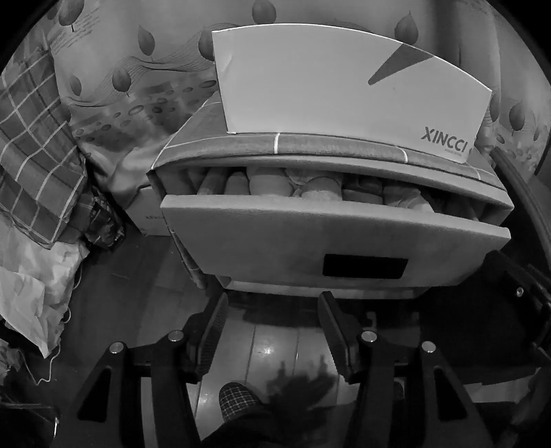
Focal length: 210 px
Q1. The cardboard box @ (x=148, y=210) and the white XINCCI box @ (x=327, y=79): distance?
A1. 63.9 cm

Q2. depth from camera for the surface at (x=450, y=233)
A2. 16.8 cm

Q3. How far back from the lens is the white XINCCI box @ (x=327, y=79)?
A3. 14.7 cm

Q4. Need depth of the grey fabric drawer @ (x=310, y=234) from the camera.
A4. 20.4 cm

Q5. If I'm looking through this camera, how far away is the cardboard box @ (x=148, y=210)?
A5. 59.8 cm

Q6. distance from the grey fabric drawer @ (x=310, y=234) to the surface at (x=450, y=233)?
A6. 15.9 cm

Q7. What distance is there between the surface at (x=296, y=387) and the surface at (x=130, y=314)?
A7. 55.9 cm

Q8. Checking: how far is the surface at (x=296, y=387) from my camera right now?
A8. 44.6 cm

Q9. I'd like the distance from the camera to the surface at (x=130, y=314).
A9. 55.5 cm

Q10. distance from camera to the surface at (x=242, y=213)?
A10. 19.1 cm

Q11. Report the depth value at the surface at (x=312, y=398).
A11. 42.4 cm

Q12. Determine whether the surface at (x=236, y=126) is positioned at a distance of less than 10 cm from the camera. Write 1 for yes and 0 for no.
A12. 0

